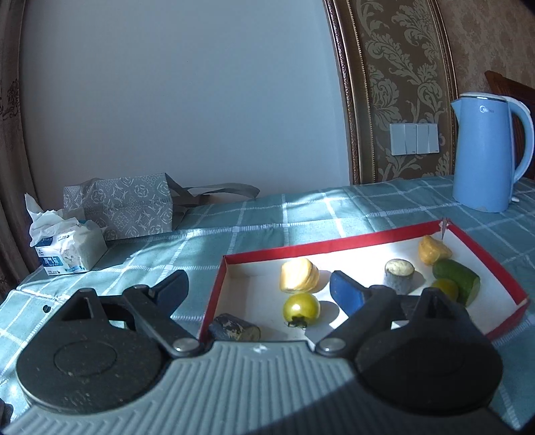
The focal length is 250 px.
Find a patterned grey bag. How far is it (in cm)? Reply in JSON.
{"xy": [124, 206], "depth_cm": 46.4}
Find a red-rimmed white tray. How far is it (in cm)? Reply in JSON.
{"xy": [334, 241], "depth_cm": 30.1}
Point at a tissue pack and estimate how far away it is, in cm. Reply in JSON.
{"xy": [69, 248], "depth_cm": 34.4}
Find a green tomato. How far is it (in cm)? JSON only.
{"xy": [301, 308], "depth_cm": 20.6}
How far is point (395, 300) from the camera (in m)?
0.081
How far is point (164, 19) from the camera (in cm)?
56.8
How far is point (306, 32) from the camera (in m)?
0.565
